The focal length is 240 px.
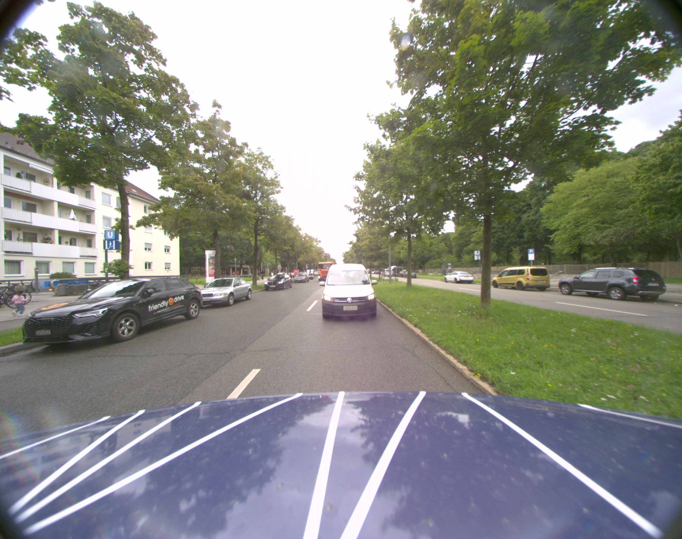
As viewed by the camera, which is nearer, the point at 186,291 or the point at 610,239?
the point at 186,291

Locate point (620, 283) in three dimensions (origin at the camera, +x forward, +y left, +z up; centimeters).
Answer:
(1206, -1399, -56)

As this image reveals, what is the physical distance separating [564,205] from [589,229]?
636 centimetres

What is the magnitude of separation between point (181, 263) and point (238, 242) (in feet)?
38.0

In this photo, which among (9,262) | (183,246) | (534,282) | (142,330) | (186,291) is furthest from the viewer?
(183,246)

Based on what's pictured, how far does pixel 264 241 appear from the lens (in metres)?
28.8

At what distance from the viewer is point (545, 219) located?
3238 cm

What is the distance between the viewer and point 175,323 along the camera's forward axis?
864 cm

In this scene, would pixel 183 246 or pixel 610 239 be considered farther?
pixel 183 246

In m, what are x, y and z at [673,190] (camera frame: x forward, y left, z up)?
(12.93, -17.90, 4.38)

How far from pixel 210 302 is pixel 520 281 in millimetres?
20779

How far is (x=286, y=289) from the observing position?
71.9 feet

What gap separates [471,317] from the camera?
6.87 m

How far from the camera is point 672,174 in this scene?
13250 millimetres

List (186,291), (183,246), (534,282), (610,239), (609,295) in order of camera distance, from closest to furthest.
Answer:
(186,291) < (609,295) < (534,282) < (610,239) < (183,246)

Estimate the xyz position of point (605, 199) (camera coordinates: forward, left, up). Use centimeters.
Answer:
(2493, -2735, 756)

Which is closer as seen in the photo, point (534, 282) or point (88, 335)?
point (88, 335)

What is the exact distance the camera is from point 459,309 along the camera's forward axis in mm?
8460

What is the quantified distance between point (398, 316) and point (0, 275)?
33775 millimetres

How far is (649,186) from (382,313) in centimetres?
1748

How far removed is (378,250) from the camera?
88.0 ft

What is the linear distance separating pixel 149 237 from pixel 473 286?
150ft

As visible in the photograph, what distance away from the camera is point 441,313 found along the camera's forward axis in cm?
753
